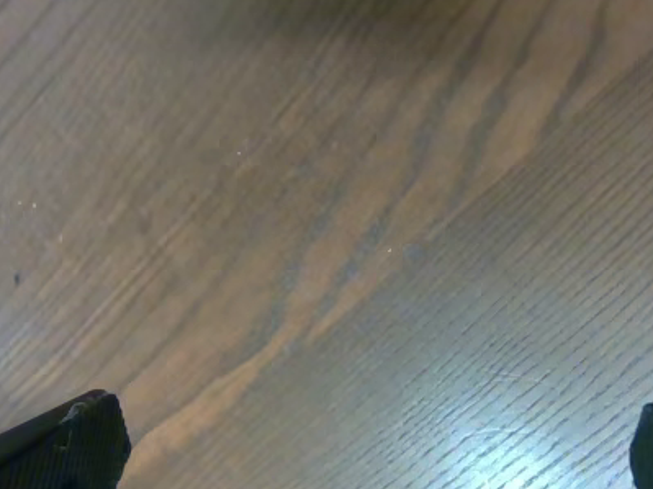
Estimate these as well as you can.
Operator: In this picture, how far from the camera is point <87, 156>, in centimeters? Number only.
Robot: 28.6
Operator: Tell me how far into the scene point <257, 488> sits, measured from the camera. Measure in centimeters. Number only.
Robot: 27.4
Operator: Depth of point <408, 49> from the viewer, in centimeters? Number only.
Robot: 22.8
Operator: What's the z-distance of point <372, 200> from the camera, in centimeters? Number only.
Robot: 24.0
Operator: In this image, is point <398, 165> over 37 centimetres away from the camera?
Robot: No
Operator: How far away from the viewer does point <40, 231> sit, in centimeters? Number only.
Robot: 30.1
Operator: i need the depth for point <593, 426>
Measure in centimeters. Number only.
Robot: 21.9
